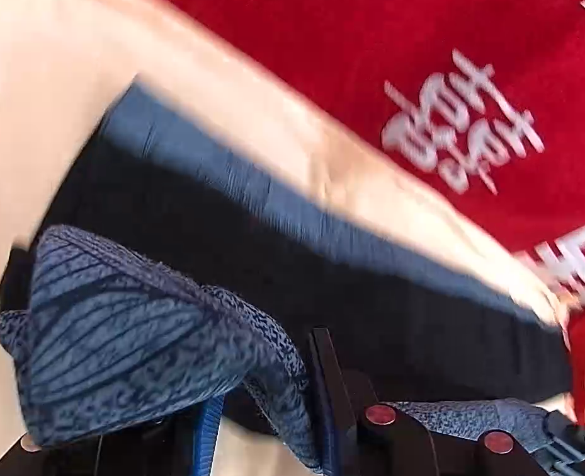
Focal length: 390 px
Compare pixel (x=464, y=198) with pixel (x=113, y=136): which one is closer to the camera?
pixel (x=113, y=136)
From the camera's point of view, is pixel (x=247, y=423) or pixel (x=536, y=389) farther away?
pixel (x=536, y=389)
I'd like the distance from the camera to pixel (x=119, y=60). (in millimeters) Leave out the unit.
279
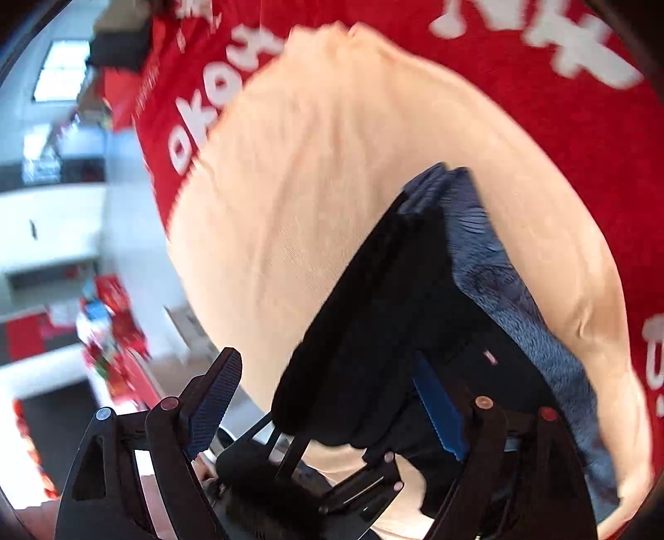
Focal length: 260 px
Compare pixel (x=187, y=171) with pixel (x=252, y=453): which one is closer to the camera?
pixel (x=252, y=453)
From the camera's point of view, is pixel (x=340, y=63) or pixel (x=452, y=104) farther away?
pixel (x=340, y=63)
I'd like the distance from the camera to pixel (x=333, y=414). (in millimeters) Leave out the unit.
147
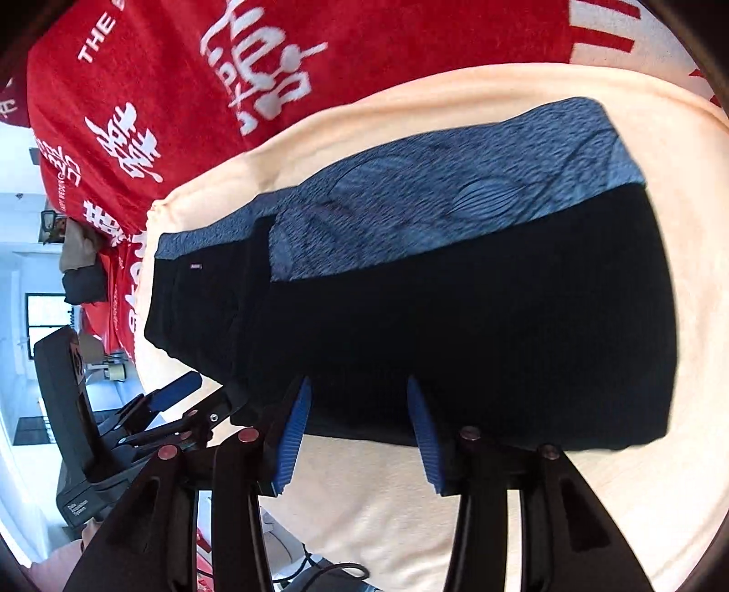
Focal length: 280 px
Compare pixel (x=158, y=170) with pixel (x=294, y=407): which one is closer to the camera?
pixel (x=294, y=407)
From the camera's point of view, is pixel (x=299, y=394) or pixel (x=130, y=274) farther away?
pixel (x=130, y=274)
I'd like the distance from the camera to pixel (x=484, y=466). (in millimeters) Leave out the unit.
62
